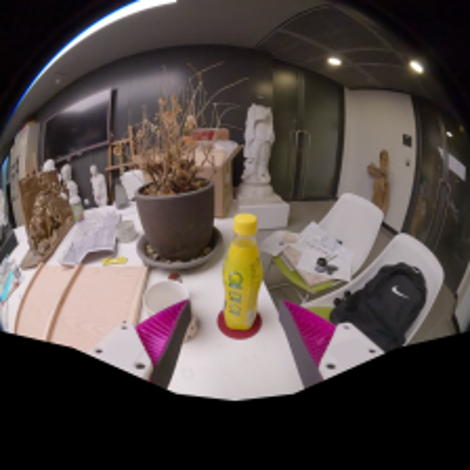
Compared with the yellow bottle, the white statue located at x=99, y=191 is, in distance from the camera, farther.
To be in the horizontal centre of the wrist-camera image, the white statue would need to be nudged to the right.
To place the yellow bottle at the white statue, the robot would have to move it horizontally to the left in the image.
The way the yellow bottle must go, vertically in the frame, to land at the white statue is up.
